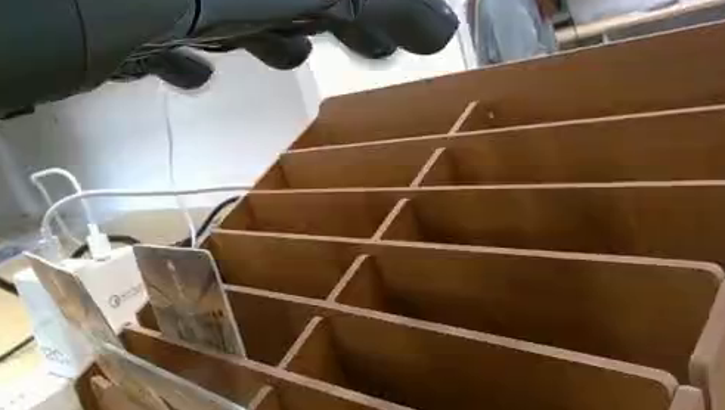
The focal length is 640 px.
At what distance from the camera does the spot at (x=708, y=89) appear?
~187 millimeters
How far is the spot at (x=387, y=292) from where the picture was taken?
~188 millimeters
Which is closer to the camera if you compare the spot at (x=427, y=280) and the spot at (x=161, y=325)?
the spot at (x=427, y=280)
